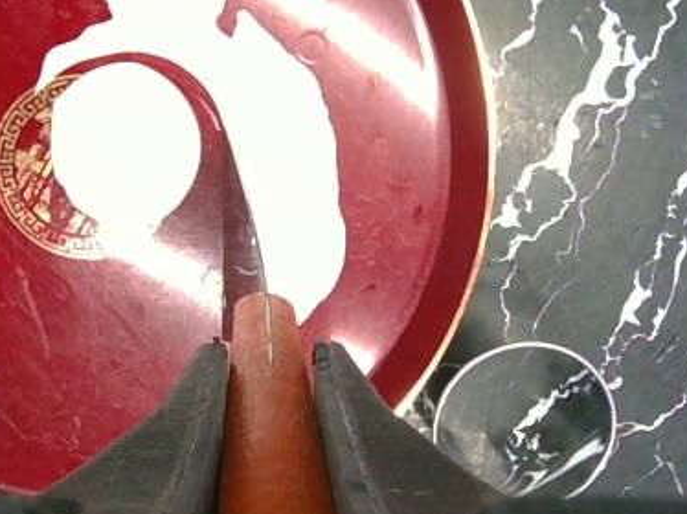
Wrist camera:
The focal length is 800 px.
Before I pick it up, is the round white dumpling wrapper wider than 2 cm? yes
